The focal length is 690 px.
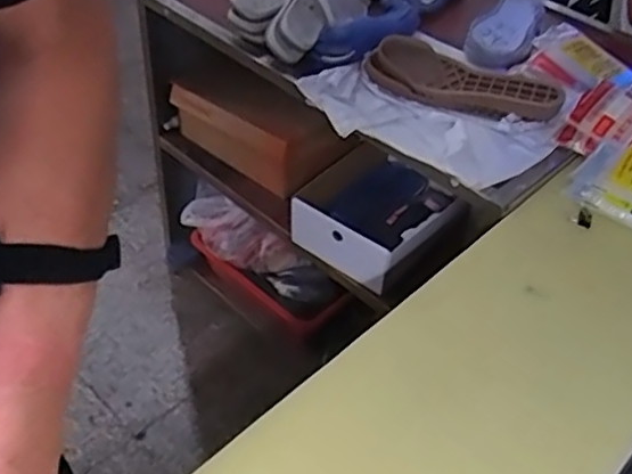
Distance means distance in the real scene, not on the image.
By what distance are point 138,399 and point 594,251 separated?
1.024 metres

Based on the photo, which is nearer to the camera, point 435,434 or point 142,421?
point 435,434

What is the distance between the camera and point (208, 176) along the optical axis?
54.55 inches

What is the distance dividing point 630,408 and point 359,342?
10.64 inches

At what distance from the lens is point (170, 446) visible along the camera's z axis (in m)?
1.424

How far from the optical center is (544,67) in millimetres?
1086

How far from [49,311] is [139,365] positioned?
124.9 cm

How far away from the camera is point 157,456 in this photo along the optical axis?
140.1 centimetres

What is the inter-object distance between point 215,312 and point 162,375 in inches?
7.45

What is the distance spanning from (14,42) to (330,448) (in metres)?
0.470

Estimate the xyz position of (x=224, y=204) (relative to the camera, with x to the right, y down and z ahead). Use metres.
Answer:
(-0.197, -0.070, 1.504)

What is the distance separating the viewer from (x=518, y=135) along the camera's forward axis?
3.206ft

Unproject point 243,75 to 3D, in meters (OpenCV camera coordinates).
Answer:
(-0.138, -0.304, 1.313)

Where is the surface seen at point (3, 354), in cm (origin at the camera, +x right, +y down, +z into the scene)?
(-15.0, 5.7, 33.7)

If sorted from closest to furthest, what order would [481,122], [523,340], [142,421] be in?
[523,340] < [481,122] < [142,421]

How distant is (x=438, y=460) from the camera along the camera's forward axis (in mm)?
651

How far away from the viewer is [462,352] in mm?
736

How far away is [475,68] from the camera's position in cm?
104.7

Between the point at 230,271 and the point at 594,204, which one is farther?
the point at 230,271

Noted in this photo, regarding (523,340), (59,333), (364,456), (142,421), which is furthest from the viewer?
(142,421)

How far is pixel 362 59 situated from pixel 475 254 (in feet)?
1.255

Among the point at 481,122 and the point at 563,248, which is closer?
the point at 563,248

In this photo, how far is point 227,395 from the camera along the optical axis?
1.505m
